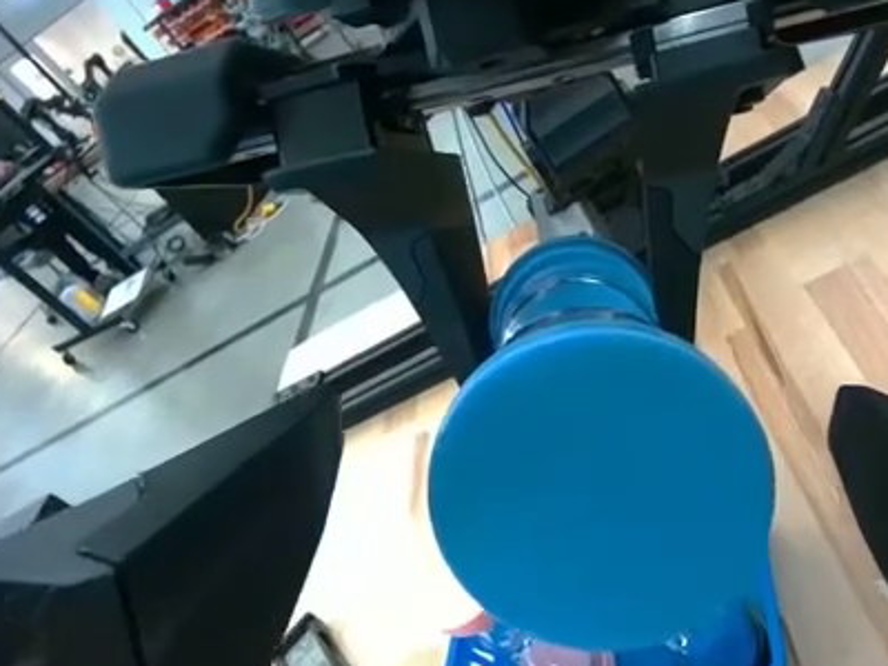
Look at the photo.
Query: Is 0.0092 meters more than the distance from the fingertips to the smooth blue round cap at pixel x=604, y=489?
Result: no
